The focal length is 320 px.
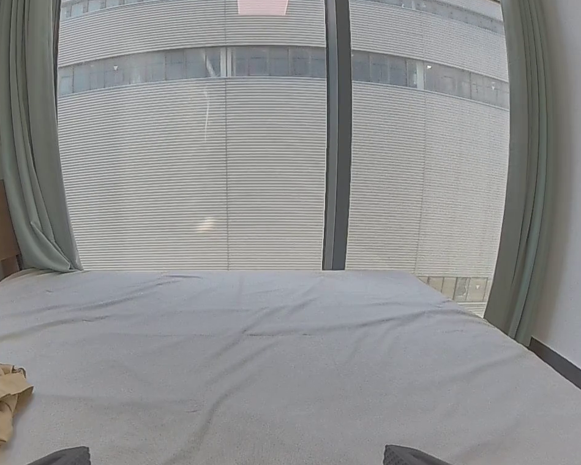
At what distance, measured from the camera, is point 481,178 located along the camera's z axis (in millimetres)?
1619

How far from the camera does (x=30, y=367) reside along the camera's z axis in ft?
1.65

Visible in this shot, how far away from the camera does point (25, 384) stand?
1.343 ft

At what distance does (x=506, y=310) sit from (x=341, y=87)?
1.39m

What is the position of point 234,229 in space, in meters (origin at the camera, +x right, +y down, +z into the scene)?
(-0.278, -0.019, 1.570)

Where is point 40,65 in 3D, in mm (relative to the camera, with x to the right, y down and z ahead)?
(-1105, -839, 1132)

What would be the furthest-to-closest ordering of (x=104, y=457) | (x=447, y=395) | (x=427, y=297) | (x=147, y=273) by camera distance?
1. (x=147, y=273)
2. (x=427, y=297)
3. (x=447, y=395)
4. (x=104, y=457)

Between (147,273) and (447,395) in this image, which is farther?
(147,273)

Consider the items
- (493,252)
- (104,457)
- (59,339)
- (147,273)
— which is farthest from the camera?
(493,252)

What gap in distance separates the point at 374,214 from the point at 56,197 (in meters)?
1.53

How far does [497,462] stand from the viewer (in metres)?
0.36

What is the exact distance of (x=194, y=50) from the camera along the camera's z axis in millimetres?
1450

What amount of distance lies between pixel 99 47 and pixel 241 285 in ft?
4.63

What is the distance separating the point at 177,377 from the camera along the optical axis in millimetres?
553

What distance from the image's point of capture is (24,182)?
115.5 centimetres

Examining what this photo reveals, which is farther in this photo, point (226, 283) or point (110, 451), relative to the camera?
point (226, 283)

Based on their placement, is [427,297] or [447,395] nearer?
[447,395]

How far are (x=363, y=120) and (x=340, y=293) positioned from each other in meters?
0.85

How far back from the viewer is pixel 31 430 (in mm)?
339

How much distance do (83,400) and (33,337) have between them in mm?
368

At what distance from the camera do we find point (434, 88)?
1544 mm

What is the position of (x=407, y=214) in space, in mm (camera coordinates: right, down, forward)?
(586, -98, 1592)

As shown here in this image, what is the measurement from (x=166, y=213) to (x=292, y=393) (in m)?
1.22
